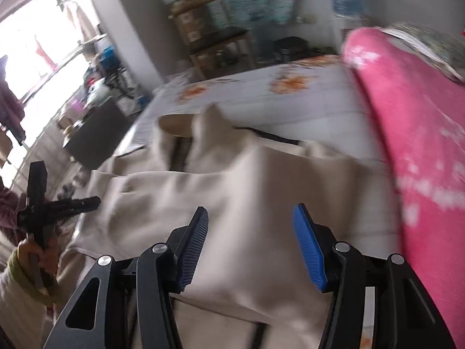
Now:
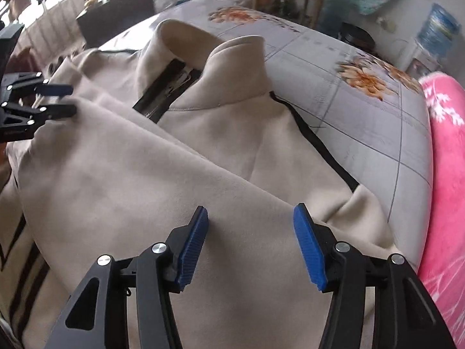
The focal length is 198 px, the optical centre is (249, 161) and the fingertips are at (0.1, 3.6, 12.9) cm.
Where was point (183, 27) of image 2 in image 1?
[169, 118]
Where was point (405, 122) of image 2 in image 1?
[329, 90]
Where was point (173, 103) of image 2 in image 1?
[187, 159]
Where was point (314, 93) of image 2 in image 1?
[261, 114]
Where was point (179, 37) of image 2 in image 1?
[171, 124]
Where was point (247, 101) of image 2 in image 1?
[224, 137]
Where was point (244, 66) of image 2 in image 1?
[213, 121]
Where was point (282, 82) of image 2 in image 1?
[240, 119]
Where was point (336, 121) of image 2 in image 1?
[281, 119]
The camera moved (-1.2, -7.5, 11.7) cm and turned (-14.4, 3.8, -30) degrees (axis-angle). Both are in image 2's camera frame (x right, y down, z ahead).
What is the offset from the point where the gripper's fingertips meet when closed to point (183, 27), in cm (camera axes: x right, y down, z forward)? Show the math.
Same point in image 1: (169, 118)
Lens distortion: too large to triangulate
Depth ≈ 18.2 cm
Right of the camera ≈ -7.6 cm
Down from the camera ≈ -15.5 cm
From the fingertips = (right, down, depth) − fingertips = (-7.6, -15.5, 18.2) − (0.1, 3.6, 12.9) = (-7.7, -19.1, 5.3) cm
Between the fingers? no
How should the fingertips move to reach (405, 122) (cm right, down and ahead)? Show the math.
Same point in image 1: (329, 90)
Lens distortion: too large to triangulate
Depth ≈ 20.4 cm
Right of the camera ≈ 21.4 cm
Down from the camera ≈ -5.3 cm
From the fingertips = (right, down, depth) − fingertips = (21.4, -5.3, 20.4) − (0.1, 3.6, 12.9) = (21.3, -8.9, 7.5) cm
Between the fingers? no
